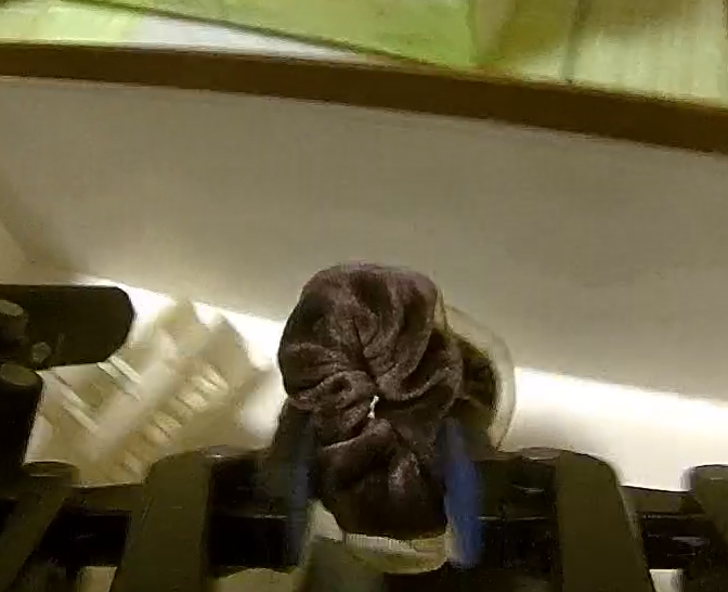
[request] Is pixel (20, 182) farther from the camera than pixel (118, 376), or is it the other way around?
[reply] Pixel (20, 182)
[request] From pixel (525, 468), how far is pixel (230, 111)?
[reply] 118 mm
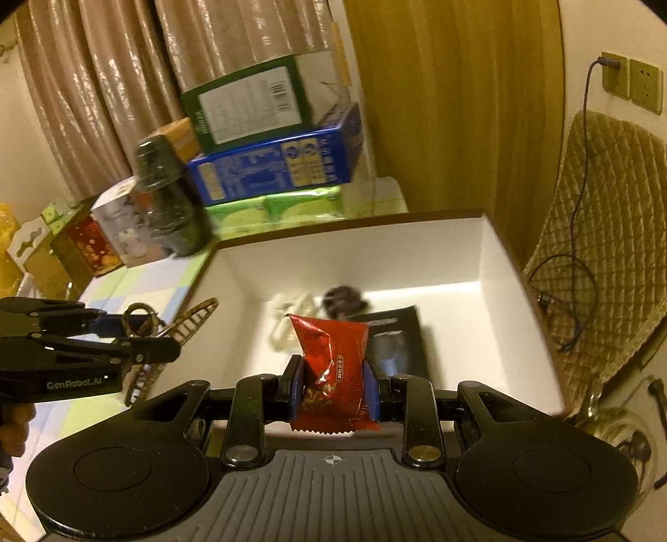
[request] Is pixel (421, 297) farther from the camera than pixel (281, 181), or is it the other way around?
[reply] Pixel (281, 181)
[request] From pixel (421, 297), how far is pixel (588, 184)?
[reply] 451 mm
